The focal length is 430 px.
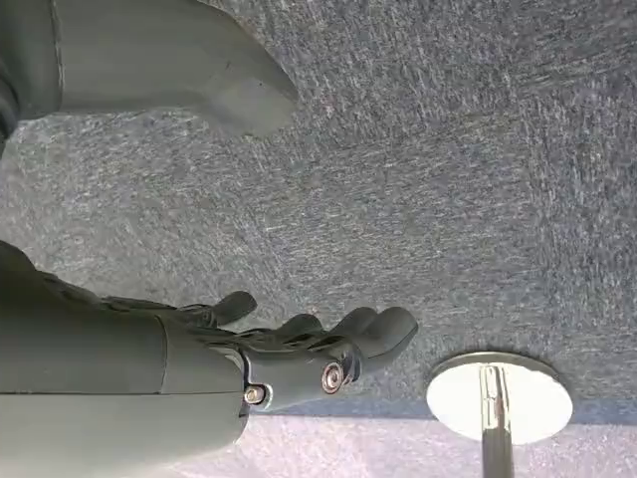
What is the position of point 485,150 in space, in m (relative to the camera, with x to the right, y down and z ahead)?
(0.259, -0.138, 0.686)

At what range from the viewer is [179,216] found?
0.905m

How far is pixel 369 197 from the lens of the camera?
78.1 centimetres

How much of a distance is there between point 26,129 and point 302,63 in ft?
1.975

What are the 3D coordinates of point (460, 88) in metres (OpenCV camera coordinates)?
(0.205, -0.219, 0.636)

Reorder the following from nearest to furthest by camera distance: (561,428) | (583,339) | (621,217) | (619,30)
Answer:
(619,30) → (621,217) → (583,339) → (561,428)

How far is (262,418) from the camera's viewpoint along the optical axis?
4.494 feet

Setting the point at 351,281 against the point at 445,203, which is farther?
the point at 351,281

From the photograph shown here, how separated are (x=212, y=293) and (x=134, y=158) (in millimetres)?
368

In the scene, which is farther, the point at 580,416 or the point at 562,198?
the point at 580,416

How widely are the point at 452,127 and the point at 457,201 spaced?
5.35 inches

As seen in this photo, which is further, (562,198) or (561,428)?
(561,428)

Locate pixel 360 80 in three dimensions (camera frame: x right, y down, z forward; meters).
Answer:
(0.063, -0.240, 0.657)

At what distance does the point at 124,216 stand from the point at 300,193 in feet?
1.373

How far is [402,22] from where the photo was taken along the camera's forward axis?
596 millimetres

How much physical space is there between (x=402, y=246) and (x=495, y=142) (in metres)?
0.252

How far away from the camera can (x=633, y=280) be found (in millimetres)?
776

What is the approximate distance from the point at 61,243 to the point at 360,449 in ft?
3.497

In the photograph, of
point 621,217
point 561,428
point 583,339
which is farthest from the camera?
point 561,428

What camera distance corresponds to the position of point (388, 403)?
1.169 meters

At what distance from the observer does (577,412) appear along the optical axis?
102.8 centimetres

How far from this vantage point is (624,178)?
670 mm

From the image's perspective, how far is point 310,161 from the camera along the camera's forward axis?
761mm
